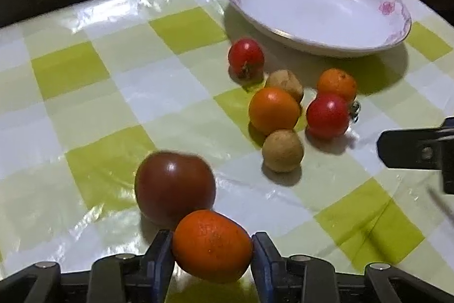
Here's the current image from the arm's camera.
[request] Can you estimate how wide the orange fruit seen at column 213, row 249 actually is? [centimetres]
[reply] 3.1
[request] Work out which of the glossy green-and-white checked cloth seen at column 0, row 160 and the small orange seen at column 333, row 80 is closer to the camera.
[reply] glossy green-and-white checked cloth
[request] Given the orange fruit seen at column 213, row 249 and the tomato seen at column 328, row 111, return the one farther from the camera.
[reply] tomato
